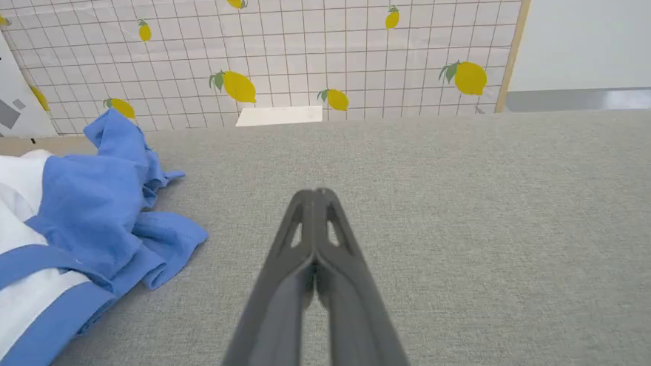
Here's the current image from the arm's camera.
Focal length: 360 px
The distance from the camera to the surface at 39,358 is 164 mm.
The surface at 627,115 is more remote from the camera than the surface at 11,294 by 275 mm.
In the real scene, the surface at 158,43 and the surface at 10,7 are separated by 356 mm, point to point.
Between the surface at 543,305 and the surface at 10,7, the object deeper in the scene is the surface at 10,7.
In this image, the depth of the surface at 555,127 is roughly 419 mm.
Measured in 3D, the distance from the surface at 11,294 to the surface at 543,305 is 305 mm.
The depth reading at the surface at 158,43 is 844 mm.
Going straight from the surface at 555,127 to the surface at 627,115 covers 108 mm.
